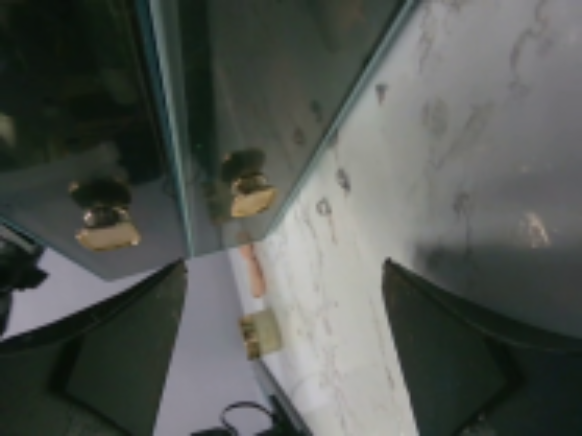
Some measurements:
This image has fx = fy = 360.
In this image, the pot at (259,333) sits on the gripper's left.
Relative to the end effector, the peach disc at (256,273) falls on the left.
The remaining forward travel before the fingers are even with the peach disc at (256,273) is 17 cm.
